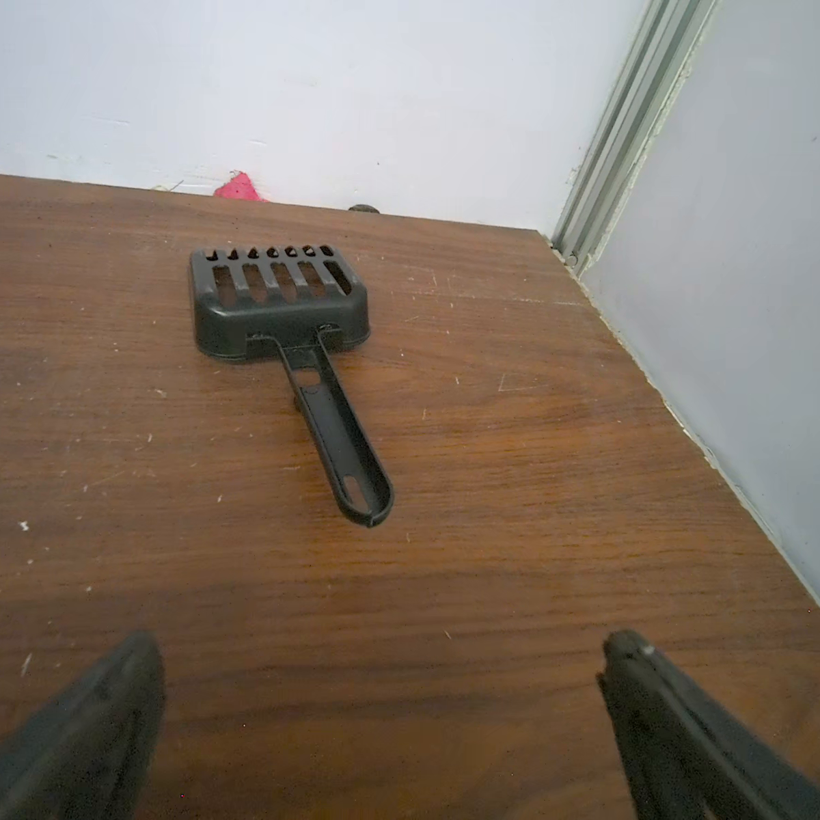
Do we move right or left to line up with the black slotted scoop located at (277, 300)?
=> Left
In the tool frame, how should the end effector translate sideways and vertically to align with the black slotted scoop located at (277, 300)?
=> 56 millimetres left, 22 millimetres up
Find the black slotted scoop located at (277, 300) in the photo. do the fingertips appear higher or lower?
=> Lower
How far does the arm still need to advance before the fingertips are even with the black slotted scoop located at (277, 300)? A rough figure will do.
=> Roughly 181 millimetres
